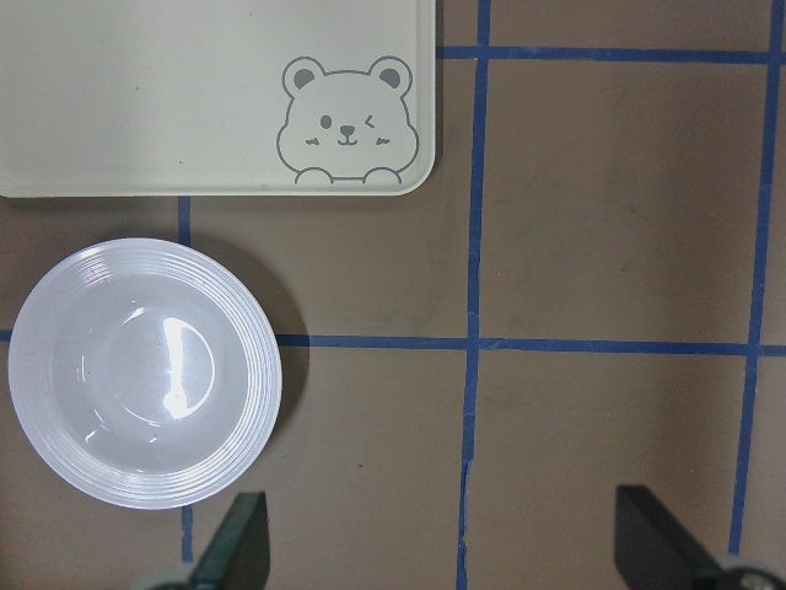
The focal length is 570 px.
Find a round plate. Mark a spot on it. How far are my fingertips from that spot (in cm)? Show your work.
Where the fingertips would meet: at (438, 504), depth ≈ 16.0 cm
Round plate: at (145, 363), depth ≈ 48.5 cm
Ahead = object depth - fingertip depth = 48.5 - 16.0 = 32.5 cm
Right of the fingertips ≈ -22.9 cm
Down from the fingertips ≈ 0.2 cm
Straight-line distance = √(ahead² + right² + down²) = √(32.5² + (-22.9)² + 0.2²) = 39.8 cm
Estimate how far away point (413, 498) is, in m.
0.500
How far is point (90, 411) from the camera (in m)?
0.480
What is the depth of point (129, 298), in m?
0.469
